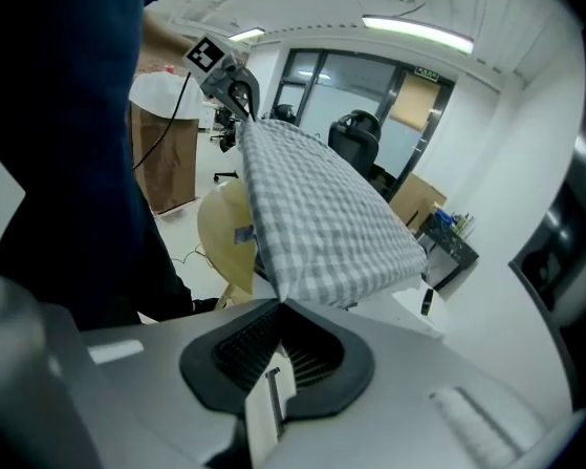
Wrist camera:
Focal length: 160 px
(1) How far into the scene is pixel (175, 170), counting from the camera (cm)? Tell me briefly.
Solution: Pixel (175, 170) lies at roughly 86.1 centimetres from the camera.
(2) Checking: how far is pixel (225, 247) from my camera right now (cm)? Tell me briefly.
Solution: Pixel (225, 247) lies at roughly 33.8 centimetres from the camera.
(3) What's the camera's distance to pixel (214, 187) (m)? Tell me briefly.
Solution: Pixel (214, 187) sits 1.697 metres from the camera.
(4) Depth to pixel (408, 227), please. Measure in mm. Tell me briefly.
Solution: Pixel (408, 227) lies at roughly 1815 millimetres from the camera.
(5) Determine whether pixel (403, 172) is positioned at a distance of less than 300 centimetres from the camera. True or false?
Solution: True.
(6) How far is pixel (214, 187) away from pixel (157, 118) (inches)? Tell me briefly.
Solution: A straight line from pixel (214, 187) to pixel (157, 118) would be 45.9 inches long.
